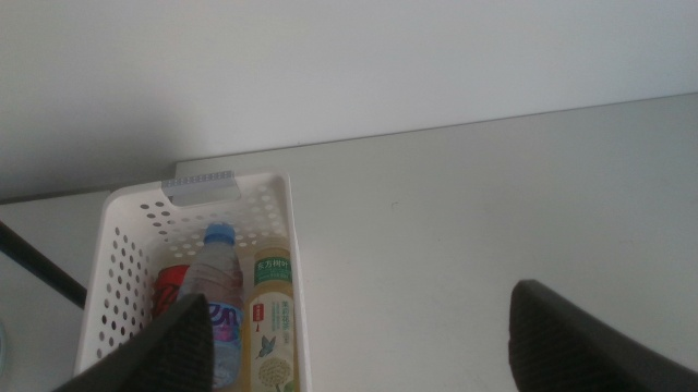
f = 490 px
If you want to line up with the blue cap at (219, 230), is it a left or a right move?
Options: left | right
left
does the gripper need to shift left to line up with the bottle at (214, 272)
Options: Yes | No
Yes
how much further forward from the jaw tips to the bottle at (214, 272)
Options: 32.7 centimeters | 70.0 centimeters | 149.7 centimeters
32.7 centimeters
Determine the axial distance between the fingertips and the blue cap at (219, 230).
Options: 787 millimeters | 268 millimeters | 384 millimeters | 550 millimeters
384 millimeters
